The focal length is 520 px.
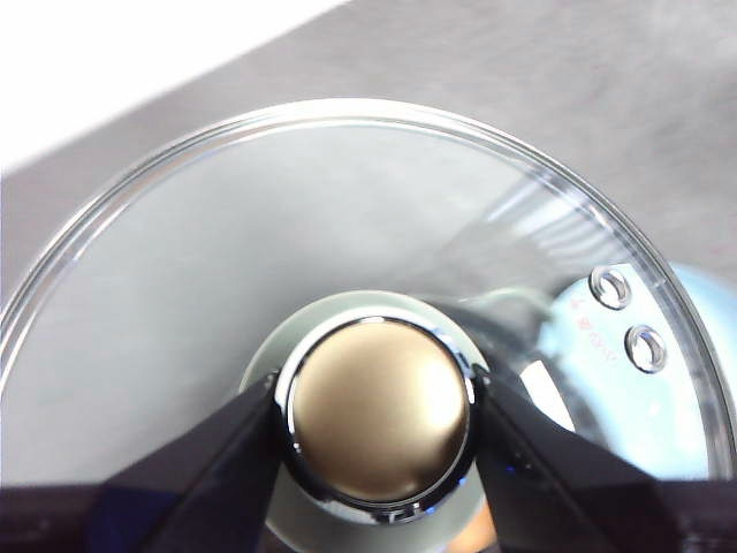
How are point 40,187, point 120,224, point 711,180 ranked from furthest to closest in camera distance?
point 40,187
point 711,180
point 120,224

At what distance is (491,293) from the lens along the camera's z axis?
21.8 cm

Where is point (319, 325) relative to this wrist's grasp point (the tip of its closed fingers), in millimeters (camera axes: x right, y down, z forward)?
(-13, -16, -17)

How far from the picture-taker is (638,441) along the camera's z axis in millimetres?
186

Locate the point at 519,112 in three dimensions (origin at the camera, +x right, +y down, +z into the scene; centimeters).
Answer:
(16.5, -19.0, 60.6)

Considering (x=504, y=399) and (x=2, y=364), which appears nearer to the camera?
(x=504, y=399)

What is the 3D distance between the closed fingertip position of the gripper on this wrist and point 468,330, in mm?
85

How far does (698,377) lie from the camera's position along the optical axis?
7.47 inches

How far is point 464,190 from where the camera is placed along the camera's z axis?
0.762ft

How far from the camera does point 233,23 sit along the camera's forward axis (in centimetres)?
64.4

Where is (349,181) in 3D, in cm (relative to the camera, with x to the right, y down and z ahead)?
(-1.2, -4.2, 23.1)

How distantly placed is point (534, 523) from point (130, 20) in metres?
0.641

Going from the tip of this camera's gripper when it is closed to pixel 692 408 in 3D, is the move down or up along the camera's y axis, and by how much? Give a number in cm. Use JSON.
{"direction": "down", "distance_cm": 2.0}

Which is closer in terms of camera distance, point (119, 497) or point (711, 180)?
point (119, 497)

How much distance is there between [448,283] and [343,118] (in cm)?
8.1

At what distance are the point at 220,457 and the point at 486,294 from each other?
149mm

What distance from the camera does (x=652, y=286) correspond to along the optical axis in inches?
7.95

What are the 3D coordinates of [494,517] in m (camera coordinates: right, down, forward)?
(0.024, 0.050, 0.109)

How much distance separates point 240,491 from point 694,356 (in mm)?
171

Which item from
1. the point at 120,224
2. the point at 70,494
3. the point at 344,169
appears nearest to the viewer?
the point at 70,494

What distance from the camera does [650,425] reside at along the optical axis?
187 millimetres

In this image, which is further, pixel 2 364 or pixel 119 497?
pixel 2 364

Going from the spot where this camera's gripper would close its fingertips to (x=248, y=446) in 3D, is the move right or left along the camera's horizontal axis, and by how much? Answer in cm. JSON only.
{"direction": "left", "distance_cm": 2.4}

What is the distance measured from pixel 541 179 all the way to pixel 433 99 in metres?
0.438

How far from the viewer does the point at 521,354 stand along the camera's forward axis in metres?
0.201

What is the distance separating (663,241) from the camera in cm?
51.8
